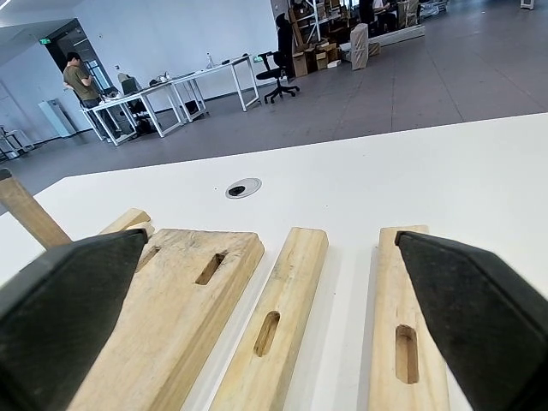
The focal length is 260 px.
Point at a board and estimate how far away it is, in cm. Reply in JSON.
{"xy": [258, 377], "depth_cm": 14.6}
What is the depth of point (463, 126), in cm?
35.1
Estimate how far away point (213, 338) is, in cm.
19.1
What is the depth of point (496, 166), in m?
0.268
